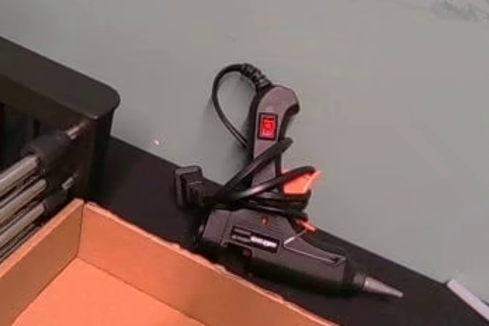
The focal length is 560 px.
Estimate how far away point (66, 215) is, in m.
0.272
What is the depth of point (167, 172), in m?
0.387
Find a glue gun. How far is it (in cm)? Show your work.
Pixel: (256, 229)
Endpoints: (195, 244), (312, 182)
Apparent size = √((312 − 195)² + (244 − 182)²) = 132 px
Physical size ≈ 7.6 cm
Distance = focal length × physical size ÷ apparent size = 560 × 7.6 ÷ 132 = 32.2 cm
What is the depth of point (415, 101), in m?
0.307
